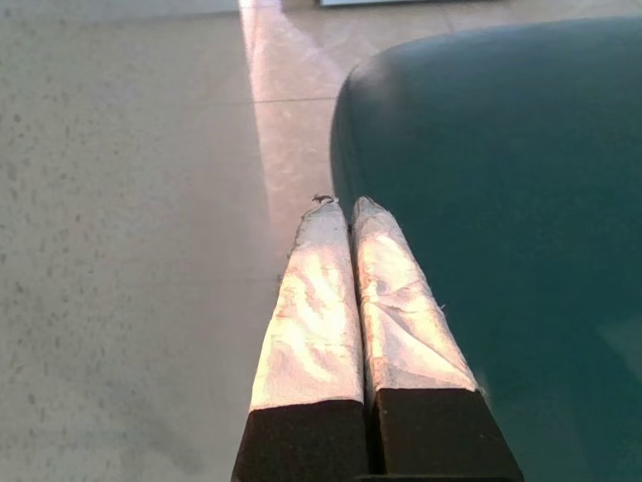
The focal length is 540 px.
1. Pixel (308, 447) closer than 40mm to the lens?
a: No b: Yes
a
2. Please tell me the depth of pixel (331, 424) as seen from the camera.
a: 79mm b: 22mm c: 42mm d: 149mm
a
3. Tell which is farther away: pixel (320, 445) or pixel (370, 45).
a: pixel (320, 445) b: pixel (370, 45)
b
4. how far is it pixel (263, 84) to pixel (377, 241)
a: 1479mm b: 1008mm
a
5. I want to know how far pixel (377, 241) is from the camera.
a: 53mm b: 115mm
b
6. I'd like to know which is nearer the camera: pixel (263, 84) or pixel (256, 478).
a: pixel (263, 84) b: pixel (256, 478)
b
